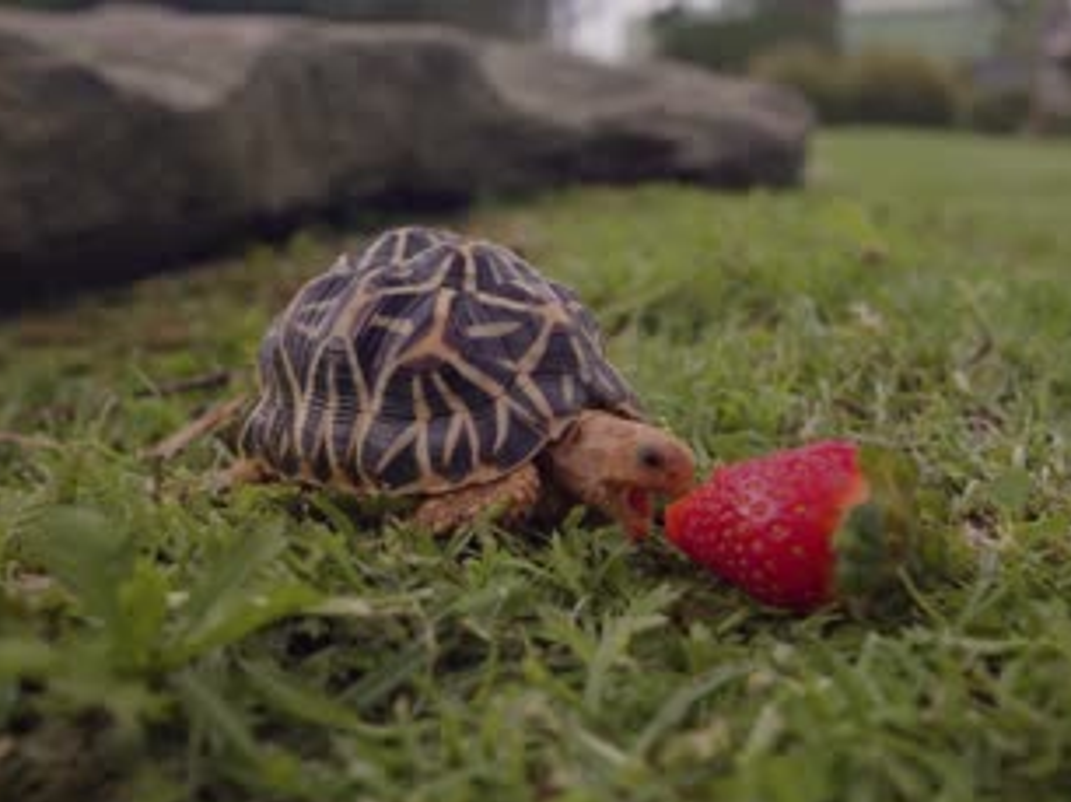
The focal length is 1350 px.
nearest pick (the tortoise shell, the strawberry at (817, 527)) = strawberry
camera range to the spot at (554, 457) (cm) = 23.8
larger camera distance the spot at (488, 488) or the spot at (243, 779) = spot at (488, 488)
